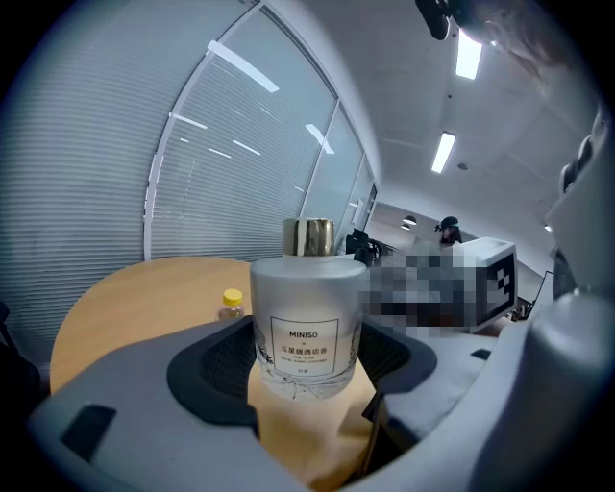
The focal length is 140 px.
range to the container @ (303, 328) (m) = 0.06
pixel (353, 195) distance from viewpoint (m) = 2.23
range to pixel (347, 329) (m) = 0.06
